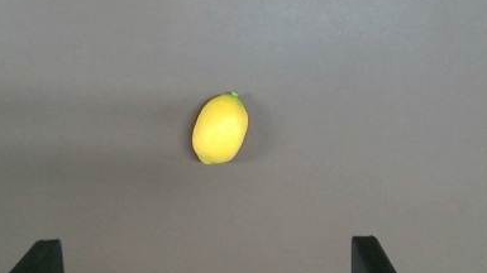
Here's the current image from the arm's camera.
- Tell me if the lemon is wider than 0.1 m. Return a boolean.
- false
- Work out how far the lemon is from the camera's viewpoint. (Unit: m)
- 0.573 m
